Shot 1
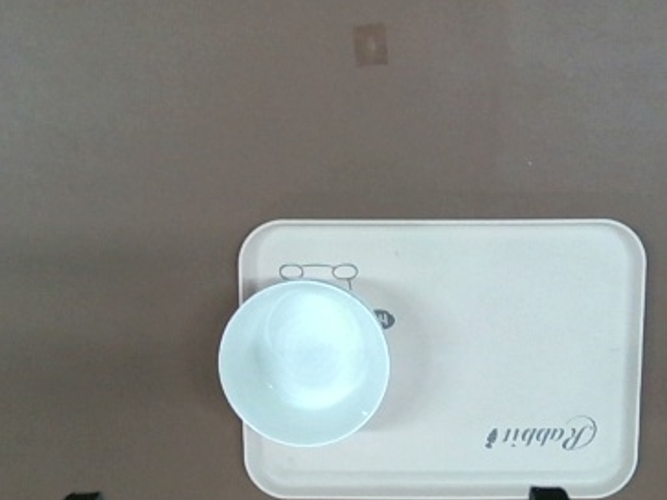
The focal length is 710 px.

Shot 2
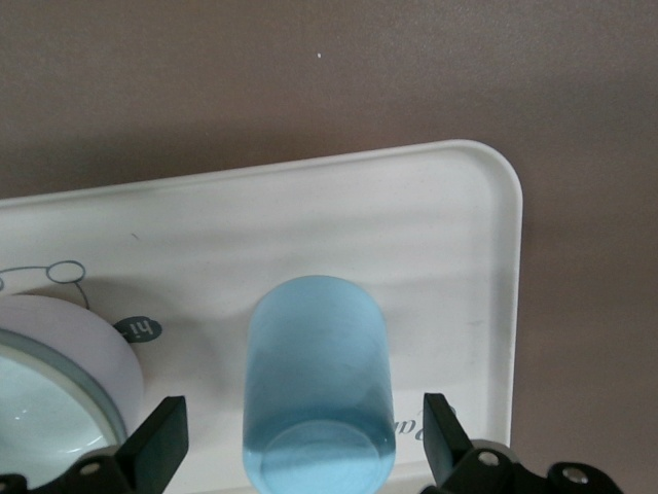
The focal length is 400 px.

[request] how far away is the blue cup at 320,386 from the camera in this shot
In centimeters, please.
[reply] About 13.6 centimeters.
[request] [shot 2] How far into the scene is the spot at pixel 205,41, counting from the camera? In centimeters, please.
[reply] Approximately 16.6 centimeters.
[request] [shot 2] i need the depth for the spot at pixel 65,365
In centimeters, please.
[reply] 15.8 centimeters, roughly.
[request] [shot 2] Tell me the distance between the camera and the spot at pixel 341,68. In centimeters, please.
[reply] Somewhere near 17.3 centimeters.
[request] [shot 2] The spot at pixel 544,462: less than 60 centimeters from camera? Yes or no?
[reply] yes
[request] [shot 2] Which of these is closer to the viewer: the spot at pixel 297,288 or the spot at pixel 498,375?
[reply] I'd say the spot at pixel 297,288.
